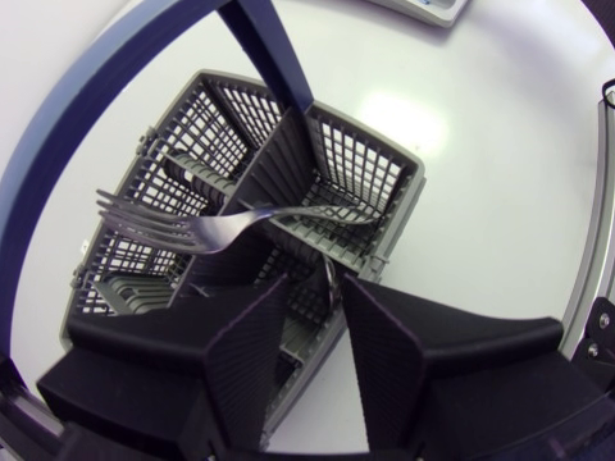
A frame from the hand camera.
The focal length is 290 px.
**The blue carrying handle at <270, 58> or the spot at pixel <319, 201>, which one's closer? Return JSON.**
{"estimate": "blue carrying handle at <270, 58>"}

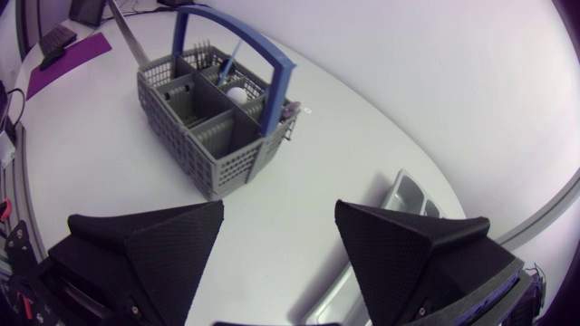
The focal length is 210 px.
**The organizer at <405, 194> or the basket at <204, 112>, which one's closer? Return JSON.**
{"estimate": "basket"}

